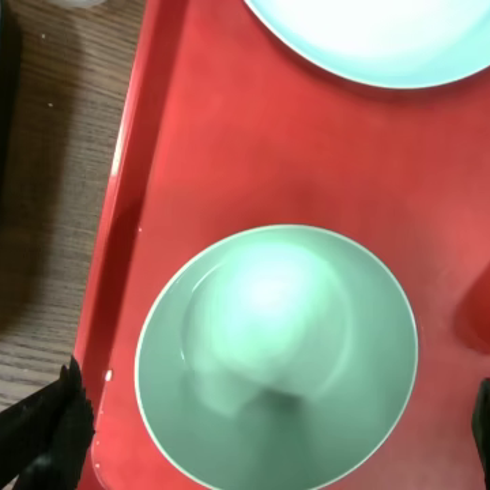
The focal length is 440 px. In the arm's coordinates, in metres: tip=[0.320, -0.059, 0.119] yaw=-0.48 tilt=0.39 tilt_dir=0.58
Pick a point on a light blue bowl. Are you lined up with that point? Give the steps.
Light blue bowl: at (392, 42)
Going straight down, the gripper lands at: (230, 284)
Gap right in the image ~ 0.081 m
Gap up in the image ~ 0.120 m
Image right, in the arm's axes = (cos(yaw), sin(yaw)) = (cos(-0.48), sin(-0.48)) = (0.887, -0.462)
Image up, in the arm's axes = (-sin(yaw), cos(yaw)) = (0.462, 0.887)
Move = gap right * image right + gap up * image up = 0.081 * (0.887, -0.462) + 0.120 * (0.462, 0.887) = (0.127, 0.069) m
Goal = tip + move = (0.320, -0.059) + (0.127, 0.069) = (0.447, 0.010) m
Length of the move = sqrt(0.127**2 + 0.069**2) = 0.145 m
Lined up (within 0.02 m)? 0.145 >= 0.02, so no
